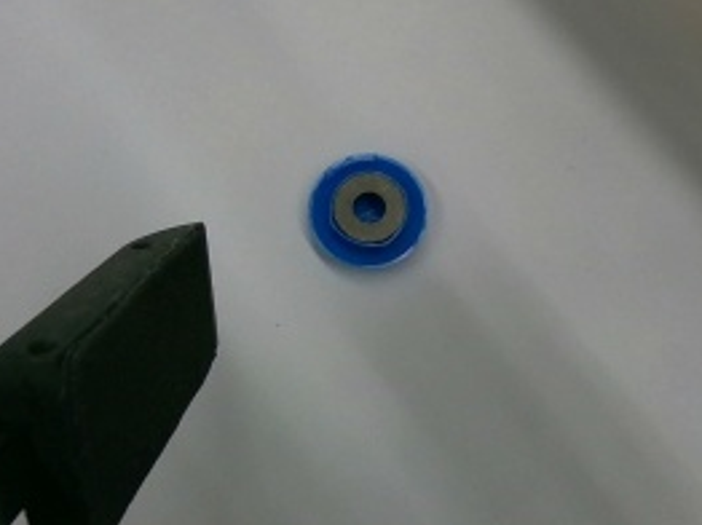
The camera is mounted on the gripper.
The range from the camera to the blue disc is 15.1cm.
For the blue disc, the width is 2.9cm.
